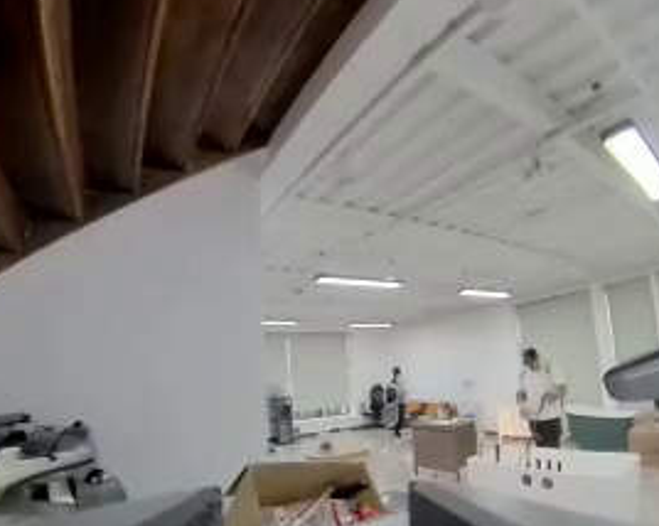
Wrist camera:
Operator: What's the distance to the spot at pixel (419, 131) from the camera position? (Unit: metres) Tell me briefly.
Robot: Close to 2.15 m.
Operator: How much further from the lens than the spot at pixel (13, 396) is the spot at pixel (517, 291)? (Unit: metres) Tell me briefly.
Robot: By about 4.53 m.
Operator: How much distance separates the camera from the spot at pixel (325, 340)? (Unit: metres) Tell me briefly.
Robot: About 6.36 m from the camera.
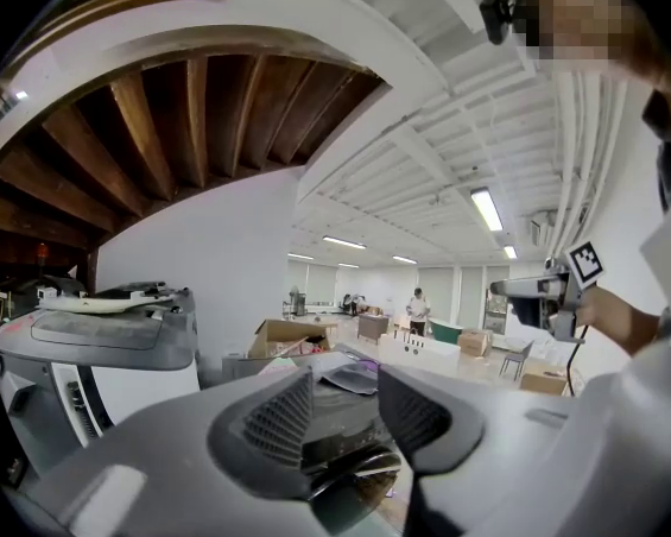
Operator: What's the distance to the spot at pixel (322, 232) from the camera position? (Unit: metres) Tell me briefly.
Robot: Close to 4.42 m.
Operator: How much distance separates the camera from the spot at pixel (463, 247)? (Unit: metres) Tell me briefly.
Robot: About 3.92 m from the camera.
